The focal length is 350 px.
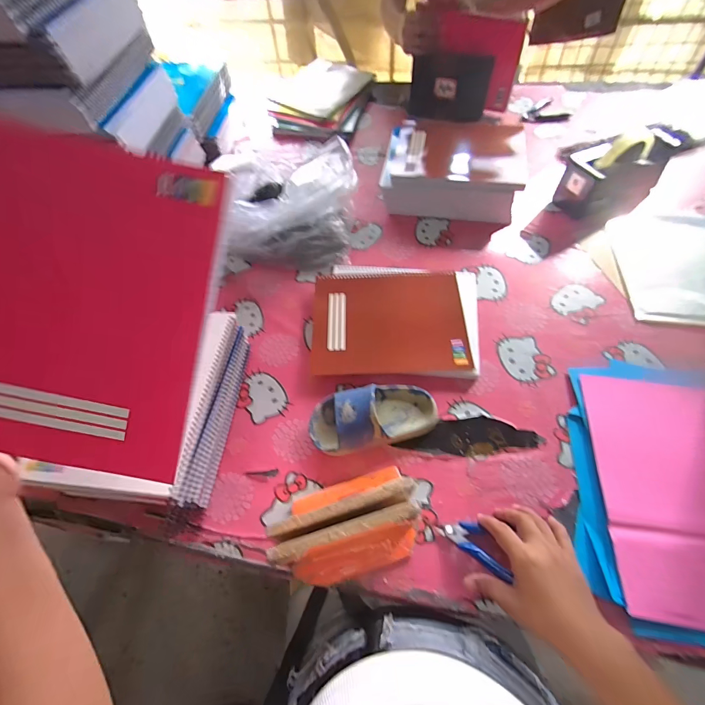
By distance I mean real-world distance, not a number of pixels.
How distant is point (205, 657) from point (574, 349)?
129.6cm

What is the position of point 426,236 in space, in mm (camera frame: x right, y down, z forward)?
(148, -232, 695)

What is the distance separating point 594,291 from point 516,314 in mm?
146

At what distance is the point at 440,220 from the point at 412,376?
0.368 metres

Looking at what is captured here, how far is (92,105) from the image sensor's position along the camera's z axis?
0.520 metres

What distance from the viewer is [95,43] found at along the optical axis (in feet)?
1.632

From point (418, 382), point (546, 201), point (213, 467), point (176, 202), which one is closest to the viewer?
point (176, 202)

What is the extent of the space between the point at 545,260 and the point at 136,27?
2.620 feet

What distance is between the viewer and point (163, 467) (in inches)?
11.09

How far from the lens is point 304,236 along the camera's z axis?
25.71 inches

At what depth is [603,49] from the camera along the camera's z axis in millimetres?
1354

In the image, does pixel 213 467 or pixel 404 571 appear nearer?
pixel 404 571

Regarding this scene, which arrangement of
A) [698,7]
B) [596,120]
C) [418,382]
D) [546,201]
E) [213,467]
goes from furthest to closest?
[698,7], [596,120], [546,201], [418,382], [213,467]

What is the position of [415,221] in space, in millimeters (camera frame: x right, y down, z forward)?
(129, -271, 719)

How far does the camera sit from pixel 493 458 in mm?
475

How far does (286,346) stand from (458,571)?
398 mm

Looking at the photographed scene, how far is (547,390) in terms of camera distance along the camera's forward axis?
0.517 meters

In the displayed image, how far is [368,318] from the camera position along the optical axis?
582 millimetres

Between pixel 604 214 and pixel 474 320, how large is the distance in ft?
1.238

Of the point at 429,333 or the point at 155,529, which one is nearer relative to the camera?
the point at 155,529

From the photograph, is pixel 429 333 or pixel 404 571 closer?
pixel 404 571

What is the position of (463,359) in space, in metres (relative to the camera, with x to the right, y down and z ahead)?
(0.169, 0.011, 0.532)

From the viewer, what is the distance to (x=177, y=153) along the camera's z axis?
70.2cm
